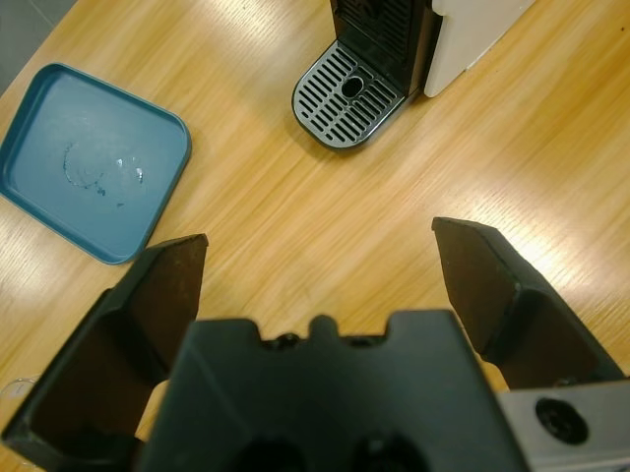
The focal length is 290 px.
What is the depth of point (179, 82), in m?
0.31
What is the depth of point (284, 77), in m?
0.29
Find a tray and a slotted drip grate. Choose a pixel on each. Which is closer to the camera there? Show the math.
Tray: at (94, 162), depth ≈ 32.0 cm
Slotted drip grate: at (346, 98), depth ≈ 25.3 cm
Comparison: 25.3 < 32.0
Answer: slotted drip grate
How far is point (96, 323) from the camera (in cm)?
6.7
